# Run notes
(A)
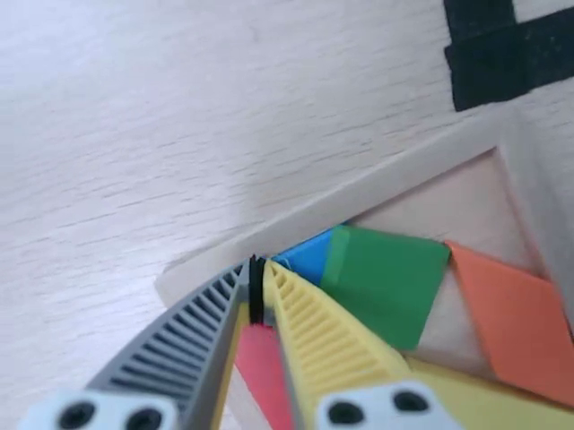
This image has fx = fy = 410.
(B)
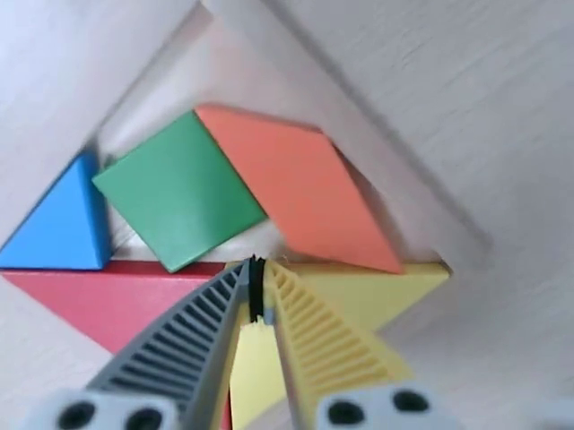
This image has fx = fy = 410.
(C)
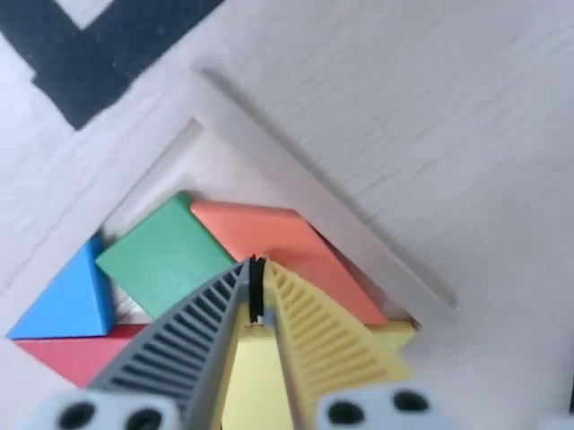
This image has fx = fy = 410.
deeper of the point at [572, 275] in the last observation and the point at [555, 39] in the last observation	The point at [572, 275] in the last observation.
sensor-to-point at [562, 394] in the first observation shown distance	13.4 centimetres.
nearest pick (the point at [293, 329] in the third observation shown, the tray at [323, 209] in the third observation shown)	The point at [293, 329] in the third observation shown.
